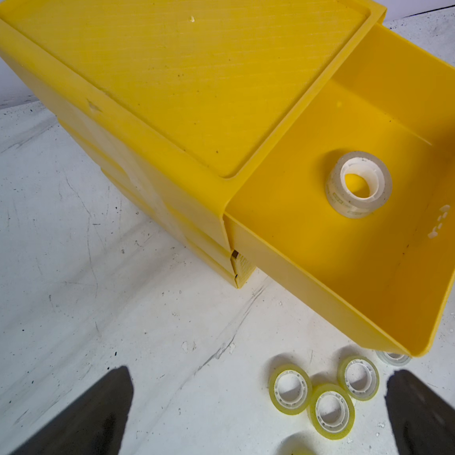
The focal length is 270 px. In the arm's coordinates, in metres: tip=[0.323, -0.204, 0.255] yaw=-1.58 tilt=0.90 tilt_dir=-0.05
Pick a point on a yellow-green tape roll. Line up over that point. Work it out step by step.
Yellow-green tape roll: pixel (357, 372)
Going straight down, the gripper lands at: (254, 370)
Offset right in the picture ≈ 0.119 m
Offset up in the picture ≈ -0.003 m
Picture right, in the arm's axes = (cos(yaw), sin(yaw)) = (cos(-1.58), sin(-1.58)) = (-0.009, -1.000)
Picture up, in the arm's axes = (-sin(yaw), cos(yaw)) = (1.000, -0.009)
Move = offset right × picture right + offset up × picture up = 0.119 × (-0.009, -1.000) + (-0.003) × (1.000, -0.009) = (-0.004, -0.119) m
New position = tip + move = (0.323, -0.204) + (-0.004, -0.119) = (0.319, -0.323) m
Length of the move = √((-0.004)² + (-0.119)²) = 0.119 m
Already lined up (within 0.02 m)? 0.119 ≥ 0.02, so no
